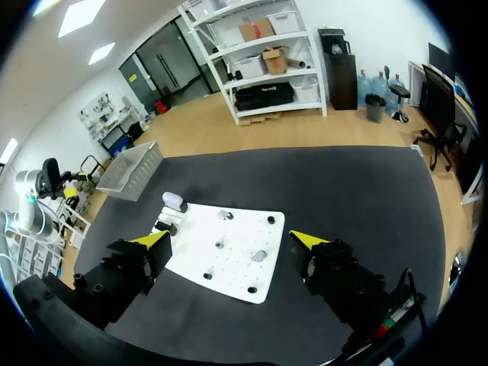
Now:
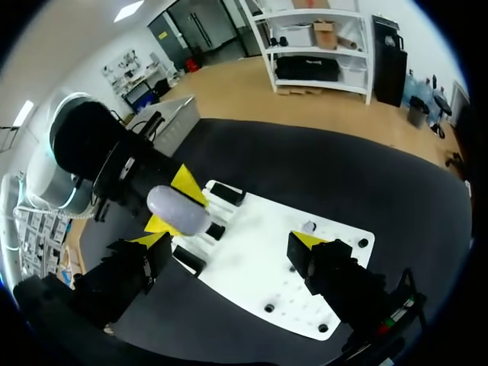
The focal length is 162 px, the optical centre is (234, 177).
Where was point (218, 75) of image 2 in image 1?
[186, 114]
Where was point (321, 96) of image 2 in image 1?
[280, 119]
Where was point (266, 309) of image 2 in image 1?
[206, 279]
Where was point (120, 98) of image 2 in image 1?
[97, 143]
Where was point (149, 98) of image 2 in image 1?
[124, 143]
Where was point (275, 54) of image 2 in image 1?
[234, 88]
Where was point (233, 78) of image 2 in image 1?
[200, 116]
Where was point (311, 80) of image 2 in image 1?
[268, 106]
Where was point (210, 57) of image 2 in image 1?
[177, 97]
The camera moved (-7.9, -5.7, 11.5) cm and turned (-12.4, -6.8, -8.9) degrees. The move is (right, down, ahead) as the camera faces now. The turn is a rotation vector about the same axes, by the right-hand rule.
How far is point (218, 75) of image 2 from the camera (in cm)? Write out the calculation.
Same point in image 1: (186, 114)
Lens distortion: too large to triangulate
Depth by eye ≈ 287.0 cm
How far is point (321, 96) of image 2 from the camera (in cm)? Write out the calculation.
Same point in image 1: (280, 119)
Lens distortion: too large to triangulate
Depth by eye ≈ 144.7 cm
